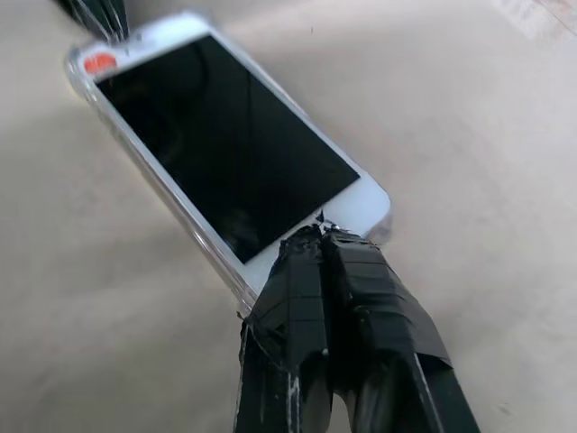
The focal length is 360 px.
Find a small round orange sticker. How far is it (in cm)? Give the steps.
Position in the image: (96, 63)
Opposite edges: (85, 68), (114, 57)
Span in pixels = sqrt((114 - 85)**2 + (68 - 57)**2) = 31 px
True span ~ 1.1 cm
Distance from the camera = focal length * true span / span in pixels = 360 * 1.1 / 31 = 12.8 cm
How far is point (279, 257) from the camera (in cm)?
9.1
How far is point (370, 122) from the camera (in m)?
0.132
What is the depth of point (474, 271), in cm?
11.3
